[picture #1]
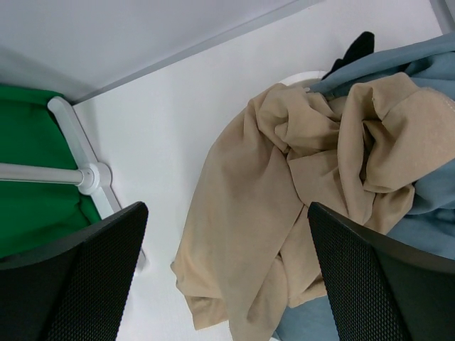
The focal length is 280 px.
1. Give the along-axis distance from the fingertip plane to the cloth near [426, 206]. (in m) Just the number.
0.042
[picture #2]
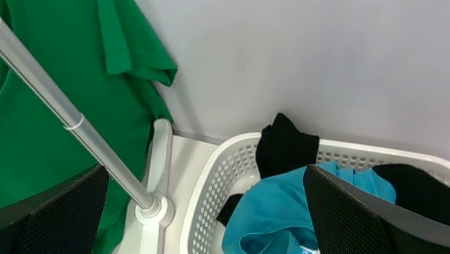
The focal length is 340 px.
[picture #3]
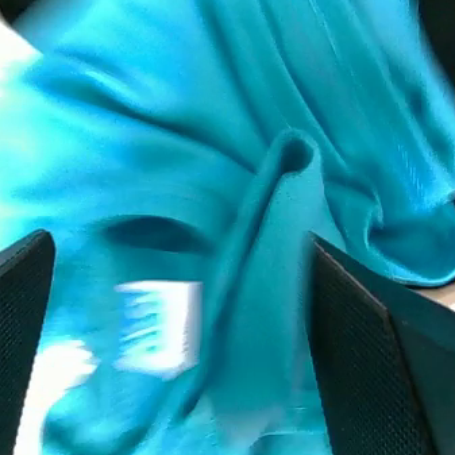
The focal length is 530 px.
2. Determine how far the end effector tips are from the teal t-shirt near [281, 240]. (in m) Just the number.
0.035
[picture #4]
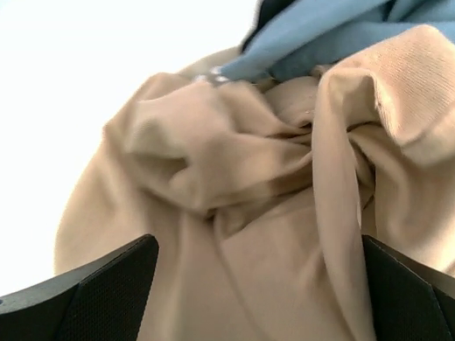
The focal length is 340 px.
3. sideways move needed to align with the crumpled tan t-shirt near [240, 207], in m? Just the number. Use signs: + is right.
-0.009
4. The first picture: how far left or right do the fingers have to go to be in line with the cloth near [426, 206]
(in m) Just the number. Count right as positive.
0.166
